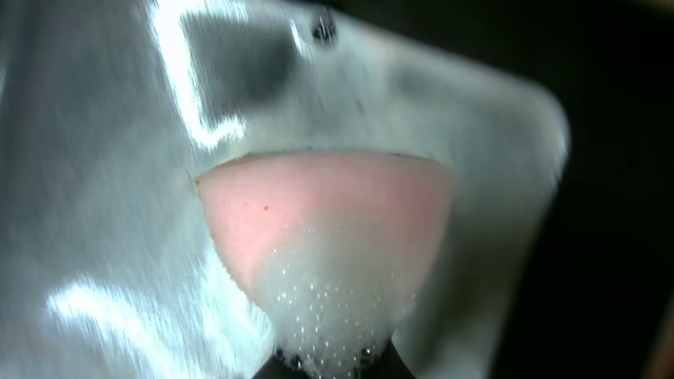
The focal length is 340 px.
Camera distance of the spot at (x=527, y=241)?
approximately 0.112 m
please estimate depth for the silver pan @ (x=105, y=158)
approximately 0.103 m
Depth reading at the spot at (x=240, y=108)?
approximately 0.105 m
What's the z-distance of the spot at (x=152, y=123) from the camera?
approximately 0.103 m
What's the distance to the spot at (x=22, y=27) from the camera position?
approximately 0.097 m
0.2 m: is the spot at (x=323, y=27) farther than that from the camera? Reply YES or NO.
NO
